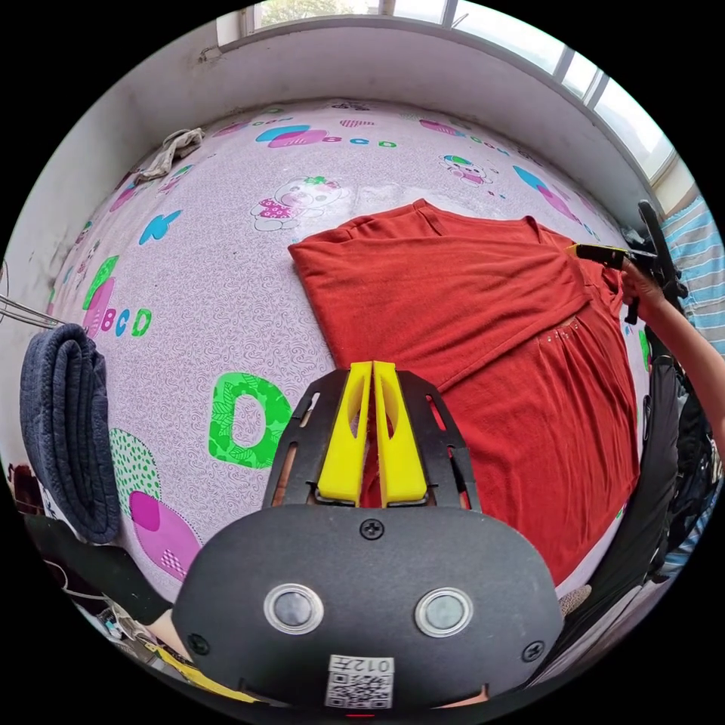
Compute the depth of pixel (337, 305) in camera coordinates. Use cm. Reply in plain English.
Pixel (337, 305) appears at a camera distance of 18.5 cm.
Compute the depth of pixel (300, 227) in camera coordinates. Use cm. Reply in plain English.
Pixel (300, 227) appears at a camera distance of 21.9 cm.
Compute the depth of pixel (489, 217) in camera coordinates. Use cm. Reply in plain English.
Pixel (489, 217) appears at a camera distance of 26.0 cm.
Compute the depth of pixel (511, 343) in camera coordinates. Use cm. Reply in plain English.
Pixel (511, 343) appears at a camera distance of 19.5 cm.
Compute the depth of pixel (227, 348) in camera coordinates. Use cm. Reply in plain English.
Pixel (227, 348) appears at a camera distance of 18.2 cm.
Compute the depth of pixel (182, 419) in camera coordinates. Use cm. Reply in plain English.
Pixel (182, 419) appears at a camera distance of 16.3 cm.
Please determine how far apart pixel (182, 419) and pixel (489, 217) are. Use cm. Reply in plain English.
Measured in 3D, the distance from pixel (182, 419) to pixel (489, 217) is 49.9 cm.
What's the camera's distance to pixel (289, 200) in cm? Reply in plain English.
The distance between the lens and pixel (289, 200) is 23.0 cm.
